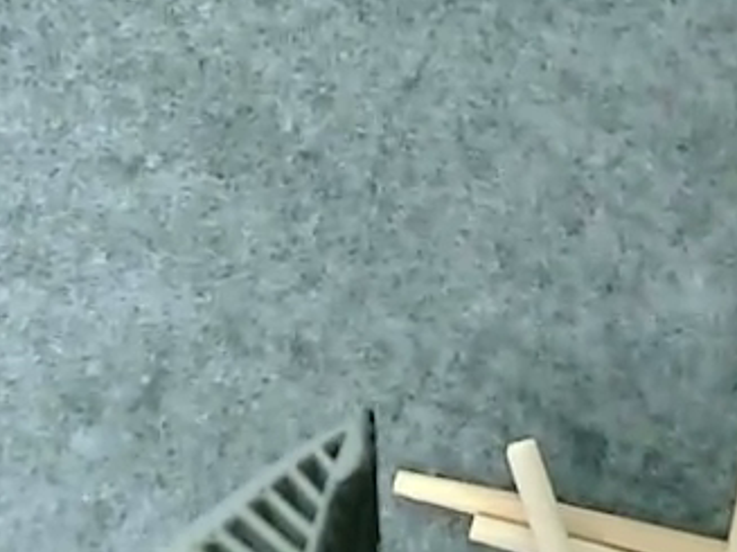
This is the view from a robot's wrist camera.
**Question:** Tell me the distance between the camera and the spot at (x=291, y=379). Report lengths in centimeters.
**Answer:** approx. 17.1 cm

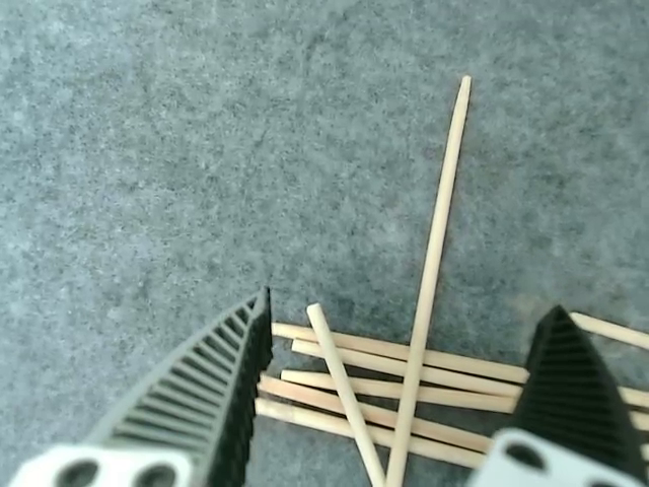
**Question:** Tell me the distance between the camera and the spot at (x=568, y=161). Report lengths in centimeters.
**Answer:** approx. 17.7 cm

